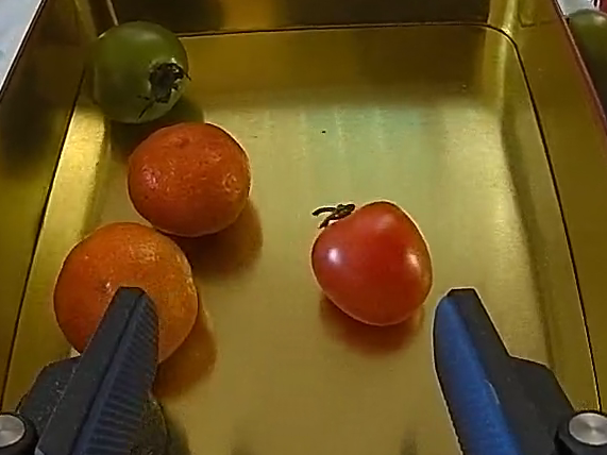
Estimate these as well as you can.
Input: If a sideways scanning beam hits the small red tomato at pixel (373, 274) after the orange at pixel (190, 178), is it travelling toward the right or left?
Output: right
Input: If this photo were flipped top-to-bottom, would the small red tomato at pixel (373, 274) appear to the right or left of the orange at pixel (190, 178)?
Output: right
